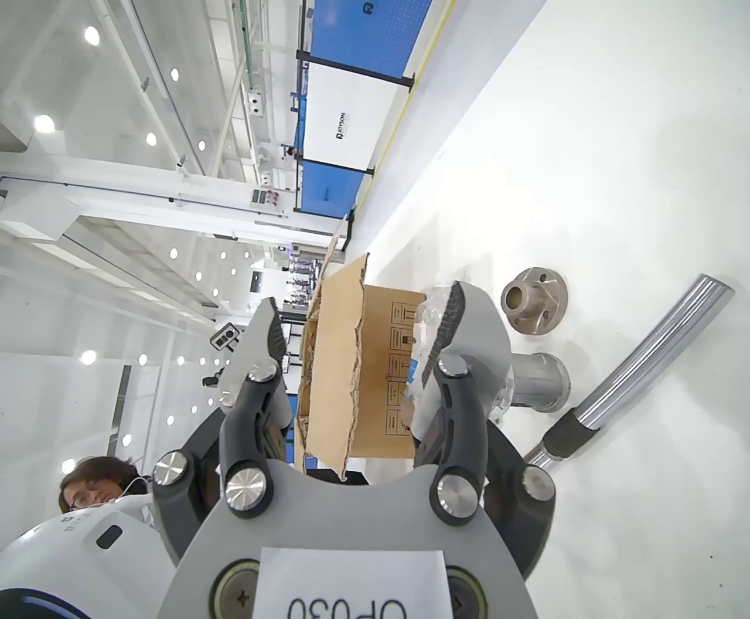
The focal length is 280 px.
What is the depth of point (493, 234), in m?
0.290
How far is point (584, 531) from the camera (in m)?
0.158
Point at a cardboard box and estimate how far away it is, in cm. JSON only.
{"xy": [333, 363], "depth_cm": 33.1}
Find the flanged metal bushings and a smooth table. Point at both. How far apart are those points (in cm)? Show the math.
Flanged metal bushings: at (531, 301), depth ≈ 20.5 cm
Smooth table: at (614, 174), depth ≈ 16.8 cm
Difference across the image ≈ 9.2 cm
Depth difference = 20.5 − 16.8 = 3.7 cm
Total distance = √(difference across the image² + depth difference²) = √(9.2² + 3.7²) = 9.9 cm
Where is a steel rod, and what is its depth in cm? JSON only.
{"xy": [645, 344], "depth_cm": 13.8}
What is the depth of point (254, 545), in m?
0.053
